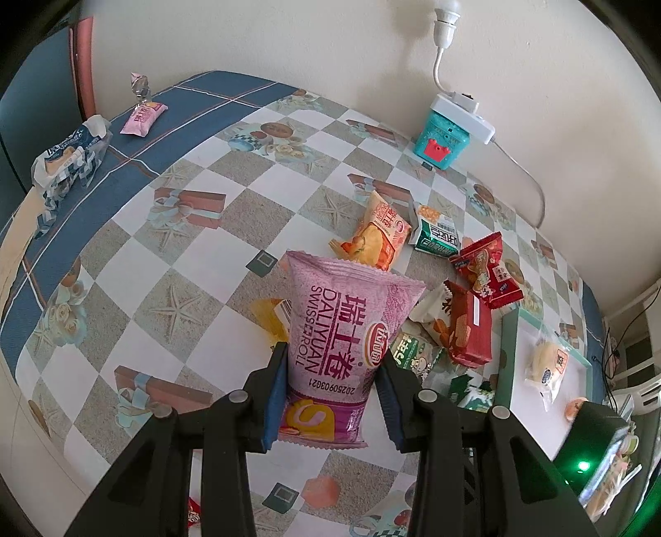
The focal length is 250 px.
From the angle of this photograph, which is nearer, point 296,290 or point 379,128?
point 296,290

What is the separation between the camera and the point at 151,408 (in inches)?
5.72

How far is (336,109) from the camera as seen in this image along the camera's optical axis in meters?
0.405

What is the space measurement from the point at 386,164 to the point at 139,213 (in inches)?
13.54

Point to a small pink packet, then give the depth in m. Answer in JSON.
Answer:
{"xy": [142, 117], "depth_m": 0.248}

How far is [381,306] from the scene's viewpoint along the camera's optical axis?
0.103 metres

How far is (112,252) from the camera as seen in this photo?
0.615ft

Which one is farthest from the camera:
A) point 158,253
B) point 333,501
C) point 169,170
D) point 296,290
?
point 169,170

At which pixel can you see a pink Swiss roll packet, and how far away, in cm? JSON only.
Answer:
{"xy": [345, 343], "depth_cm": 9.9}

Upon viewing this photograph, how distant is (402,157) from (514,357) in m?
0.346

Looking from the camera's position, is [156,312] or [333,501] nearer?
[333,501]

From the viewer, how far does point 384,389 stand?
9.5 centimetres

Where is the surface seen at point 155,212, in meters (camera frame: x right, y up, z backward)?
(-0.188, 0.078, -0.220)

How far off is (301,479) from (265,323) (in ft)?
0.425

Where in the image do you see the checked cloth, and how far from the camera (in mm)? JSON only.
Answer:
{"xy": [166, 255], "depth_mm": 204}

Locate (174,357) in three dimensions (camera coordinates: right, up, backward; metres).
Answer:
(-0.124, -0.059, -0.170)

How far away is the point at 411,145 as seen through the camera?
0.414 metres

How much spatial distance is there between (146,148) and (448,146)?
0.482 m

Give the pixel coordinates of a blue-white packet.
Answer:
(65, 160)

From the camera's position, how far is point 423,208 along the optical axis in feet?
0.925

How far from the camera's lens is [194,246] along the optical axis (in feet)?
0.712
